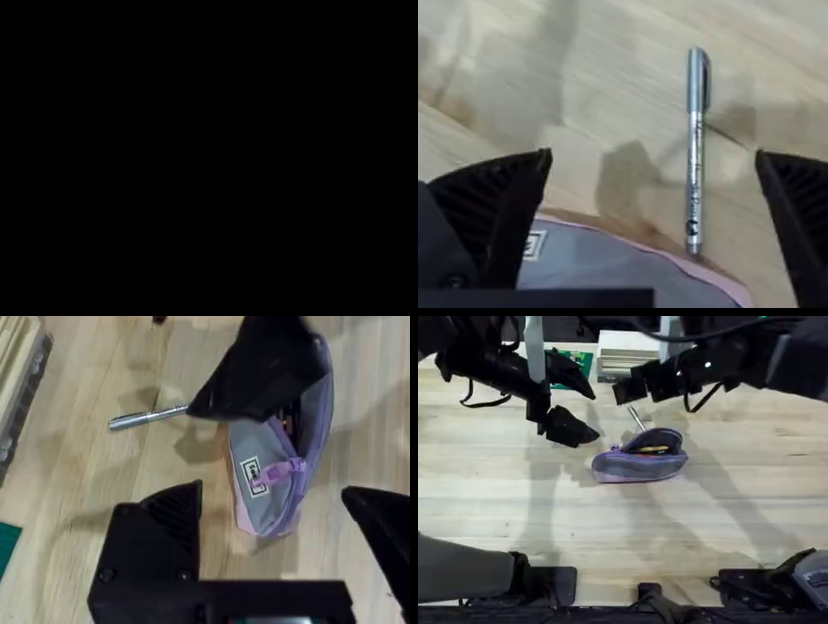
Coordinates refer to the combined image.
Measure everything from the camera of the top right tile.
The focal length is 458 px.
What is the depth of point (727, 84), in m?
0.323
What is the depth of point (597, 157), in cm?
33.6
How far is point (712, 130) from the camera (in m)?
0.322
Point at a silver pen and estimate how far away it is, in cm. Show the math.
Position in the image: (696, 146)
Edge pixels: (696, 255), (698, 48)
Apparent size = √((698 - 696)² + (255 - 48)²) = 207 px
Real size ≈ 14.2 cm
Distance from the camera = focal length × real size / apparent size = 458 × 14.2 / 207 = 31.4 cm
